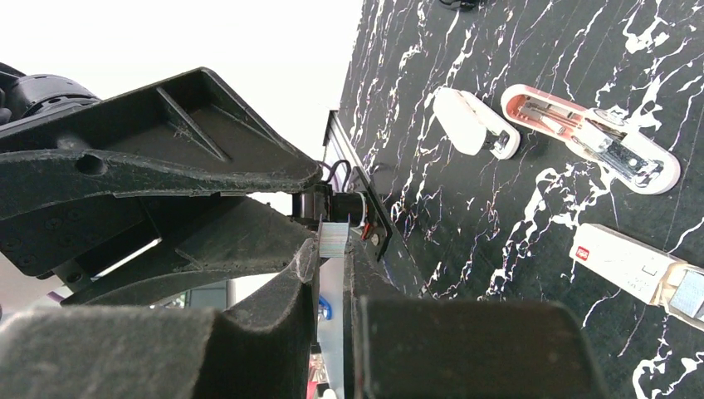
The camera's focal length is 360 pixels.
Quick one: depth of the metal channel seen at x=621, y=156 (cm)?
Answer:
23.0
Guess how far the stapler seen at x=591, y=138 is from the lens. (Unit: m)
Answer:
0.239
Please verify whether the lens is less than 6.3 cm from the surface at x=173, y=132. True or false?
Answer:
False
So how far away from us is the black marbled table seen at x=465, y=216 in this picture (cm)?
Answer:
39.2
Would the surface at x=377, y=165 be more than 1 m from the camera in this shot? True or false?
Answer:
False
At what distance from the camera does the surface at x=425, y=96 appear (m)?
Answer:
0.476
